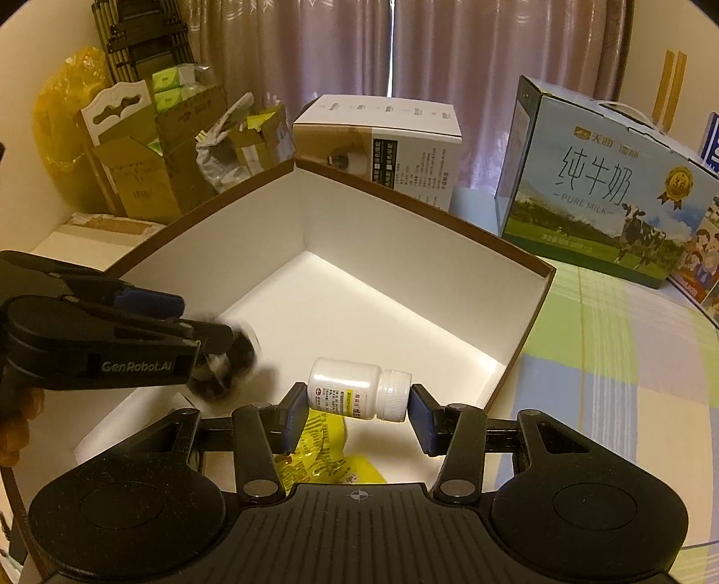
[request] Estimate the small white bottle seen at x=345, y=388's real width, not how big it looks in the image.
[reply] About 0.9 in
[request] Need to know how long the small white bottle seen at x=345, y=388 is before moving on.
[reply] About 1.6 in
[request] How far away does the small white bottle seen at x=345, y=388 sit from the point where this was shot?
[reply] About 5.1 in
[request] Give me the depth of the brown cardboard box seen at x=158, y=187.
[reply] About 30.9 in
